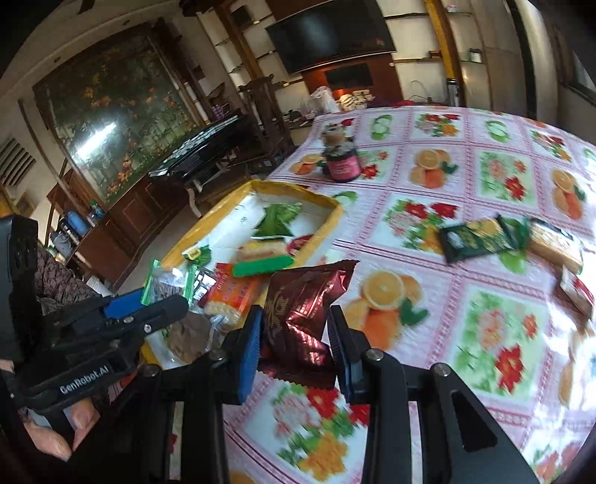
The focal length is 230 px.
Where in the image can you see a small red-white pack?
(577,294)

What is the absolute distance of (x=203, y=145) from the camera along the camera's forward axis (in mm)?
1446

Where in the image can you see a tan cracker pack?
(555, 242)

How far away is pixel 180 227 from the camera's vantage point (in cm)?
234.2

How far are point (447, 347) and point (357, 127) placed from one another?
0.460 m

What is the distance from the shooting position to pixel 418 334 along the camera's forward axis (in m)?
0.169

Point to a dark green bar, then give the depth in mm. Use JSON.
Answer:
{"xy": [481, 238], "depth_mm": 185}

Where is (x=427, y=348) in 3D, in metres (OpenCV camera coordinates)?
(0.110, 0.081, 0.157)

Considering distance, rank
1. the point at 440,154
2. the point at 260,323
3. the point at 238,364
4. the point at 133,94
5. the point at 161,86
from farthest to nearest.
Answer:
the point at 161,86
the point at 133,94
the point at 440,154
the point at 260,323
the point at 238,364

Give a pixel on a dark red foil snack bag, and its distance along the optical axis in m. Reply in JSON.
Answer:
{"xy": [302, 302], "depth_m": 0.101}

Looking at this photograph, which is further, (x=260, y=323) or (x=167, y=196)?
(x=167, y=196)

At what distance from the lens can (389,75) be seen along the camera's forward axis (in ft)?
5.137

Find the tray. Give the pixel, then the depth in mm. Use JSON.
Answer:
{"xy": [332, 220], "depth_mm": 258}

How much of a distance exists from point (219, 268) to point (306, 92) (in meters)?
2.660

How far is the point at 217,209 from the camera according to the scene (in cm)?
35.0

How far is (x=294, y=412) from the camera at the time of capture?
161mm

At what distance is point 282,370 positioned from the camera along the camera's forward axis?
93 millimetres

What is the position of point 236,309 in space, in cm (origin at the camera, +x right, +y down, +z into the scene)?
(-6.3, 6.1, 23.6)

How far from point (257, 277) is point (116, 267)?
8.985 feet

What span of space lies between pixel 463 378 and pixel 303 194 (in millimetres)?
293

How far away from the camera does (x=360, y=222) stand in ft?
0.946

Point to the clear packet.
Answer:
[168,283]

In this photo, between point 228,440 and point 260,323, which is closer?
point 260,323
